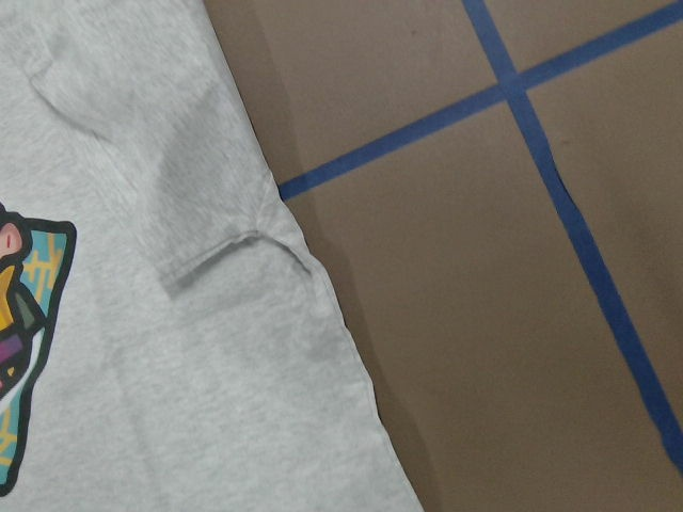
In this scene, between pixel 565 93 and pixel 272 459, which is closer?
pixel 565 93

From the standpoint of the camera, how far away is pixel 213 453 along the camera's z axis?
0.279 metres

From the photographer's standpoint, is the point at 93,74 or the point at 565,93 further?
the point at 93,74

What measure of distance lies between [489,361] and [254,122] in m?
0.186

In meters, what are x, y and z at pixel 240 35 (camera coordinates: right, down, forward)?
(-0.061, -0.131, 0.296)

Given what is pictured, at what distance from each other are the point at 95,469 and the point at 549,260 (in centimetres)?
28.7

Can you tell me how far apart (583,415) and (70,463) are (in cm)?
29.4

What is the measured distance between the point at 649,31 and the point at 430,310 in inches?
6.75

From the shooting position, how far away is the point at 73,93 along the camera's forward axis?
0.298 meters

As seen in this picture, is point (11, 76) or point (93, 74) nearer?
point (93, 74)

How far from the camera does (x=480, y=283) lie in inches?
9.76

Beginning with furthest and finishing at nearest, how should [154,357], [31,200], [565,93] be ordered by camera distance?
[31,200] → [154,357] → [565,93]

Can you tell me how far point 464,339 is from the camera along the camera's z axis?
0.814 feet

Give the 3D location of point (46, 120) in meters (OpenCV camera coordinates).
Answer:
(-0.198, -0.090, 0.330)

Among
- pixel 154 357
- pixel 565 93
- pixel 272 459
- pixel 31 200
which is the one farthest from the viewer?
pixel 31 200

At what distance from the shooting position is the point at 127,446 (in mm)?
293

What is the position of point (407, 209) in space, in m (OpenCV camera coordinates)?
(0.034, -0.024, 0.261)

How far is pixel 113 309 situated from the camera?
304mm

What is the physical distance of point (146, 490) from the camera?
0.288 meters

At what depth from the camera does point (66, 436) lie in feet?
1.002

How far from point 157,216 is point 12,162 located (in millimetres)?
142

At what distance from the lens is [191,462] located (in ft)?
0.924

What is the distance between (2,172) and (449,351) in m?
0.318
